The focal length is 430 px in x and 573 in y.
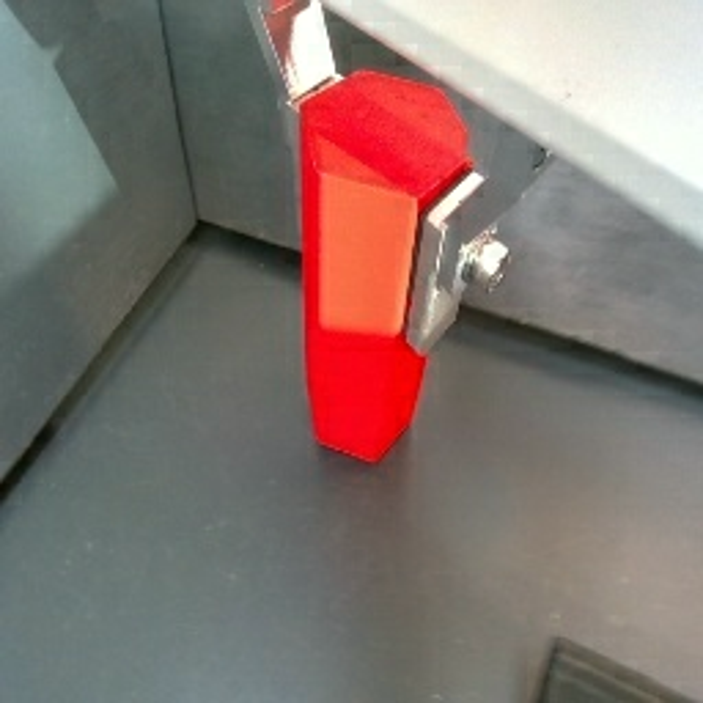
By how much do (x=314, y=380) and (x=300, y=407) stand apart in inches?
1.34

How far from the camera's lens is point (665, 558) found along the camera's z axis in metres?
0.165

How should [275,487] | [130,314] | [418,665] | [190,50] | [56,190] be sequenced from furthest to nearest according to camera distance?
[190,50] > [130,314] > [56,190] > [275,487] > [418,665]

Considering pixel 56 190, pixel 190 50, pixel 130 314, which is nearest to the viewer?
pixel 56 190

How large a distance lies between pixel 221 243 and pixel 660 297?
0.768 ft

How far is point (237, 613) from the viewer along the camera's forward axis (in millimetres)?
156

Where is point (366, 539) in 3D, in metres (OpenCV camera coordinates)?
(0.009, 0.055, 0.170)

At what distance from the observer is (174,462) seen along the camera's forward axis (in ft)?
0.616

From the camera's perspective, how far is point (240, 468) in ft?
0.611

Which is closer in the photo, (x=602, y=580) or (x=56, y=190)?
(x=602, y=580)

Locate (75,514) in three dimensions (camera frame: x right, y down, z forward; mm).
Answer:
(-110, 50, 175)

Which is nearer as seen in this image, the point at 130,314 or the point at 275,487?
the point at 275,487

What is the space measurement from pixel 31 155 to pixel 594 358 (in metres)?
0.283

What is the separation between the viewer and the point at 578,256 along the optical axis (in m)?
0.206

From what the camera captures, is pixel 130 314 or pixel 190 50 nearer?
pixel 130 314

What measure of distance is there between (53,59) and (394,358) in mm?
205

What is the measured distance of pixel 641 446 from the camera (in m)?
0.190

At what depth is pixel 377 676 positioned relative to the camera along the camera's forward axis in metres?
0.145

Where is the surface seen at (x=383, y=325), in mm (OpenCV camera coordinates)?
(13, -7, 143)

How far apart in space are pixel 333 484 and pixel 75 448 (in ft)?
0.383

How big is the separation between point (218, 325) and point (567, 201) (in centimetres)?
18.2

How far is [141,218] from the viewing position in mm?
234

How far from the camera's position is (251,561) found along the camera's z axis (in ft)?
0.543
